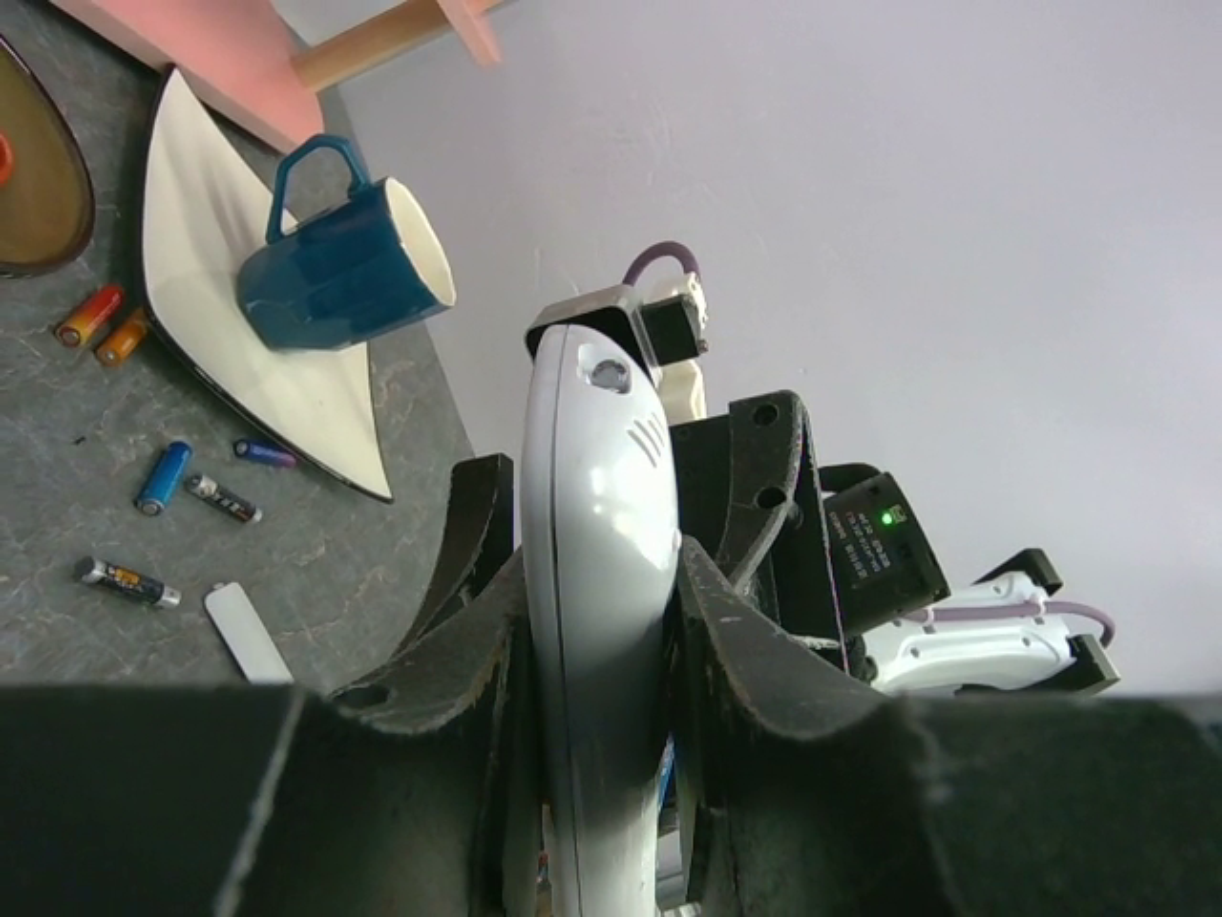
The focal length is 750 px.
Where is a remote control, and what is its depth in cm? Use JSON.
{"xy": [602, 554], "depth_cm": 9.1}
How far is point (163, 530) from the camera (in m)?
0.33
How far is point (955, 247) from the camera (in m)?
0.79
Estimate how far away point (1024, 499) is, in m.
0.79
